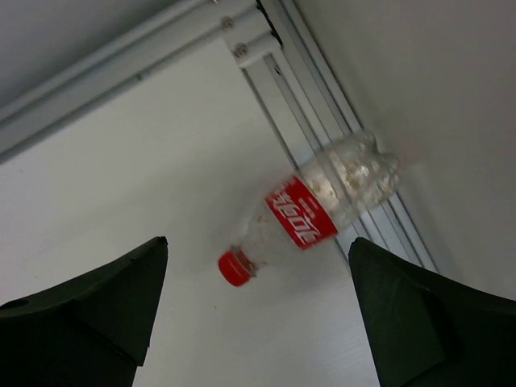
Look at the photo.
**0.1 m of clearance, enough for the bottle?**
yes

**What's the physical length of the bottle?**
0.154 m

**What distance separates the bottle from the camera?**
0.232 m

